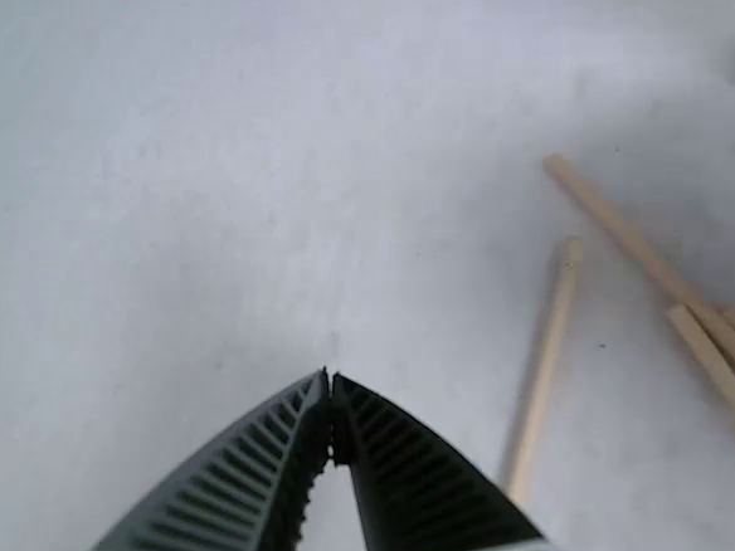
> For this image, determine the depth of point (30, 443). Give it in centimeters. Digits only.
18.1
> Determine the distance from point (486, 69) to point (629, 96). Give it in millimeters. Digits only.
46
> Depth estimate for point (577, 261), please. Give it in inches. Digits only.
6.6
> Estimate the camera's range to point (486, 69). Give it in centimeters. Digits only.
19.6
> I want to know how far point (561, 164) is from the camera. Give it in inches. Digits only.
7.0
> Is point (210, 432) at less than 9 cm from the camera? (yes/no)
No
